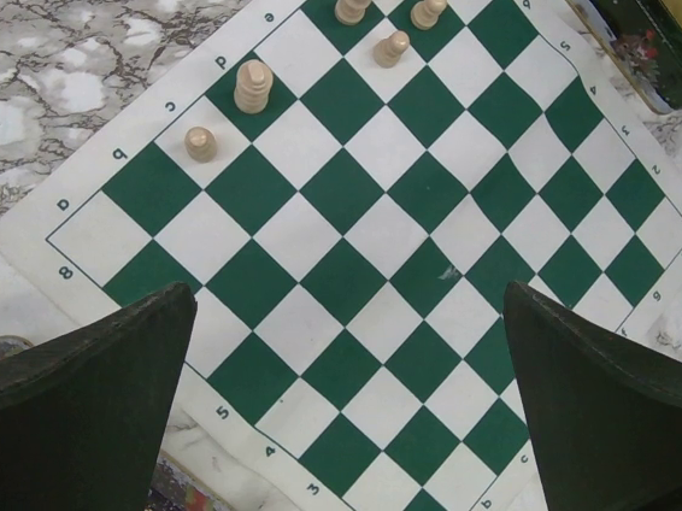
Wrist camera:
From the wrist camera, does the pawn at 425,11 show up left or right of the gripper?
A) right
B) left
A

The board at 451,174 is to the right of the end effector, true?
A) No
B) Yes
B

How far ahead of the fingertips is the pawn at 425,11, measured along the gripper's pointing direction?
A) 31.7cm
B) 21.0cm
B

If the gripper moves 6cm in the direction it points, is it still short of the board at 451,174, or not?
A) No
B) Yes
B

